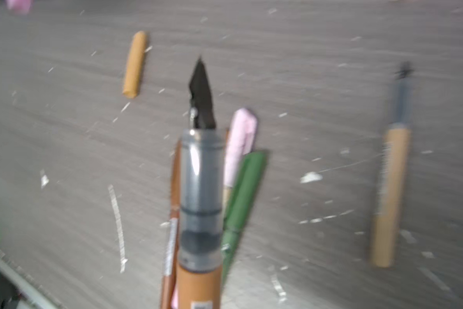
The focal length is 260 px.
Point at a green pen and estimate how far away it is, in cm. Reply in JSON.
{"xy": [254, 160], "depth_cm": 19.2}
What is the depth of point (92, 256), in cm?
25.7
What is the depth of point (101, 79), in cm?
28.1
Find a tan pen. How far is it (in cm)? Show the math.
Pixel: (399, 133)
Opposite edges: (380, 267), (408, 63)
Size in the image = √((408 - 380)² + (267 - 63)²) = 206 px
Real size ≈ 12.5 cm
Depth = focal length · real size / size in the image = 260 · 12.5 / 206 = 15.8 cm
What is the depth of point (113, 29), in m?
0.283
